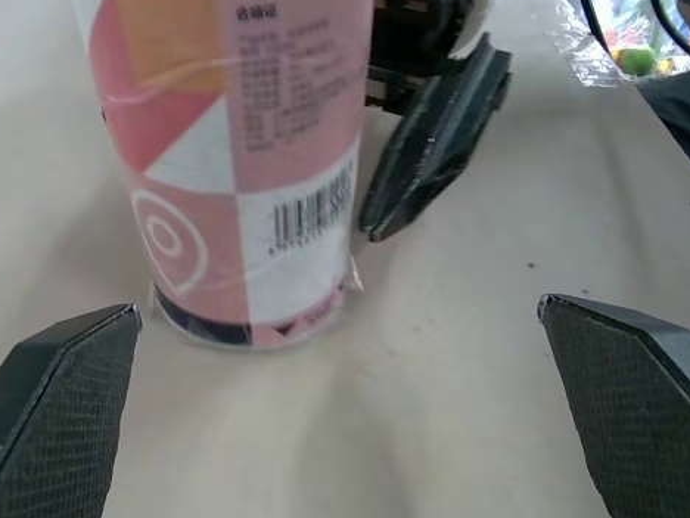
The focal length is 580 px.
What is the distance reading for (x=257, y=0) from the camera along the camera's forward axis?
9.4cm

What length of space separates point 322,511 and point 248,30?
10.1 centimetres

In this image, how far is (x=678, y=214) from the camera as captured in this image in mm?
218

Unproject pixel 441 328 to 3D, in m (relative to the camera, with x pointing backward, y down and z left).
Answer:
(-0.171, 0.020, -0.028)

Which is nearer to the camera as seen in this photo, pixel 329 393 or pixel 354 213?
pixel 329 393

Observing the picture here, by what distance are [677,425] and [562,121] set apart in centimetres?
22.2

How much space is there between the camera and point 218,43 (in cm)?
9.8

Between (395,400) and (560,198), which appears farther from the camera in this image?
(560,198)

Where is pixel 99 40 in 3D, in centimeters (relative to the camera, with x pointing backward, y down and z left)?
(-10.3, -4.0, 4.5)

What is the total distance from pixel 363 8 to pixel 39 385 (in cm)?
8.6

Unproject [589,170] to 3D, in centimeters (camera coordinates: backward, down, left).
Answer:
(-23.7, -3.5, -9.7)

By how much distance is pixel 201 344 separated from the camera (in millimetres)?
163

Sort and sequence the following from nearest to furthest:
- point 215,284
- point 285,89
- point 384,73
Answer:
point 285,89, point 215,284, point 384,73

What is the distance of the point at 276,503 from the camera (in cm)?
13.0

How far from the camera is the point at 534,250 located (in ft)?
0.652

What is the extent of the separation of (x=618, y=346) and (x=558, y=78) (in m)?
0.254

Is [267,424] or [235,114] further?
[267,424]

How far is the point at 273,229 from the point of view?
0.425 feet

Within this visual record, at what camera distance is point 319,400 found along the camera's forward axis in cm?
15.2

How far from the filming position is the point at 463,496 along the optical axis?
5.23 inches

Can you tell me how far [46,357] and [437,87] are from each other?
0.444ft

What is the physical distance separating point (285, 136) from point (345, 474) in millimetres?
79

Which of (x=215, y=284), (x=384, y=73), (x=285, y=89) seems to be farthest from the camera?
(x=384, y=73)
